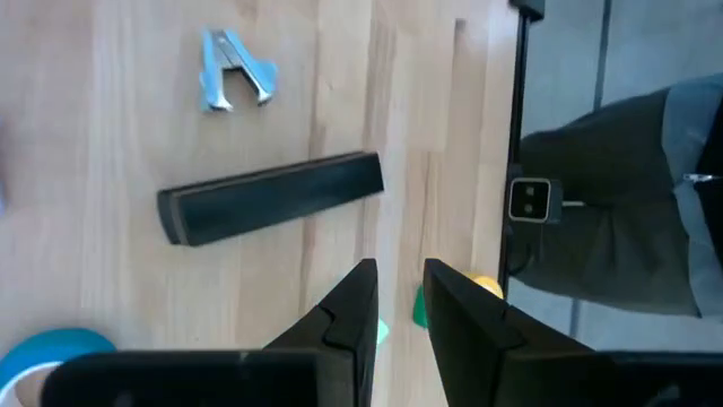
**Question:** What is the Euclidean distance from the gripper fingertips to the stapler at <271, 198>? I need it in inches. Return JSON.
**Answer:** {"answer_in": 5.1}

